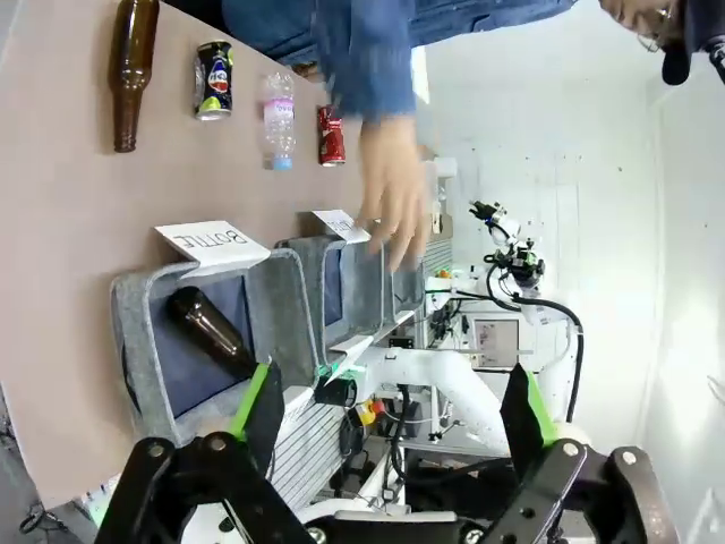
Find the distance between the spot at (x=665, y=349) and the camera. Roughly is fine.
2915 mm
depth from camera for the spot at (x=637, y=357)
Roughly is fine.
3284 mm
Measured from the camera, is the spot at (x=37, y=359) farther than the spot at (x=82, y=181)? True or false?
false
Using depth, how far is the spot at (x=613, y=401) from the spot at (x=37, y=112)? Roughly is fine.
4431 mm
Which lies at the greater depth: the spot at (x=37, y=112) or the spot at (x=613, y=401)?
the spot at (x=613, y=401)
